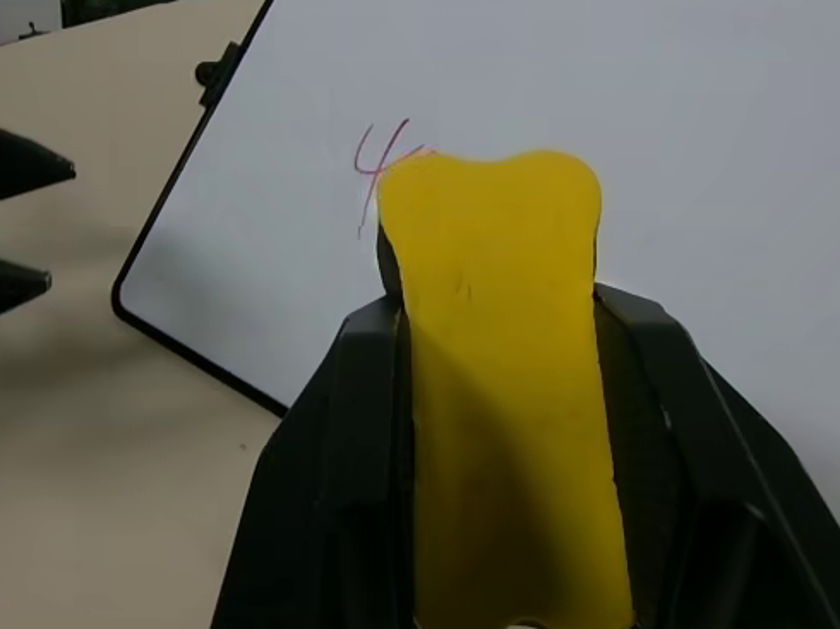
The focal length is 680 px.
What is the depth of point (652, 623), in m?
0.070
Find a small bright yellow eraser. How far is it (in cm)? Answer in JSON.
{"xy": [516, 518], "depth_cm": 7.9}
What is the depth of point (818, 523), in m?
0.061
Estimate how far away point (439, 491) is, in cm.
8.0
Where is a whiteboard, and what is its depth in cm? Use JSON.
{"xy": [775, 117], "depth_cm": 19.9}
